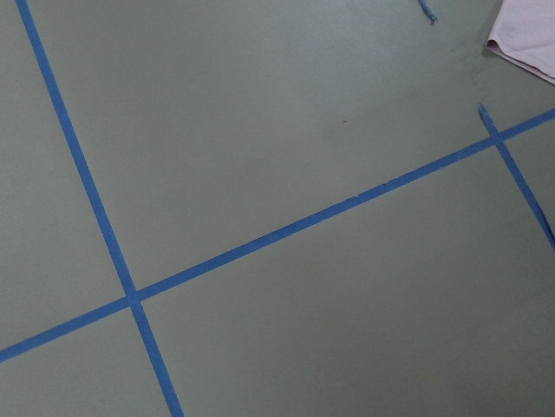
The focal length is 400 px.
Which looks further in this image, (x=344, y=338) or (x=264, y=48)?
(x=264, y=48)

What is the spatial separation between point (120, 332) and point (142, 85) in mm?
241

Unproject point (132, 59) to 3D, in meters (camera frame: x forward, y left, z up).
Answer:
(0.414, 0.150, 0.155)

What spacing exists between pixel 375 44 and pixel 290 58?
9.4 cm

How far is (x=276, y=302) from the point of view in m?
0.381

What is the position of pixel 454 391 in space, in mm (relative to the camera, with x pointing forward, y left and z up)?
(379, -166, -170)

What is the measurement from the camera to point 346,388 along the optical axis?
14.64 inches

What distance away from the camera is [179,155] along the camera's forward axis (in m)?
0.400

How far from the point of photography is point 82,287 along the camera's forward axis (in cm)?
37.1

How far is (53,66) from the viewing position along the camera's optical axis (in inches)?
15.99

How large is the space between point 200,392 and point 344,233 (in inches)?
7.81

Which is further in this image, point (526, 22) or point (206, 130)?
point (526, 22)

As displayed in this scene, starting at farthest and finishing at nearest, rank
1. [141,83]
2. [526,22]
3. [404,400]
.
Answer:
1. [526,22]
2. [141,83]
3. [404,400]

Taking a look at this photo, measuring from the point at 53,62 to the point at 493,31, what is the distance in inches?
18.51

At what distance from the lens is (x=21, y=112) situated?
15.57 inches

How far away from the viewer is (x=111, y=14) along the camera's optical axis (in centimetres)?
42.1

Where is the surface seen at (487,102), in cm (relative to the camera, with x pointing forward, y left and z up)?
(43.6, -22.7, 11.7)

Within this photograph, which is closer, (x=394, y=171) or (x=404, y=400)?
(x=404, y=400)

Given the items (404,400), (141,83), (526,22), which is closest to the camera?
(404,400)

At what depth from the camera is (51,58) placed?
40.7cm

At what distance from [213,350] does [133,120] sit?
0.236 m

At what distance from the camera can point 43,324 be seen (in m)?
0.362

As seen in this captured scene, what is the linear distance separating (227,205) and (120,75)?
173 millimetres
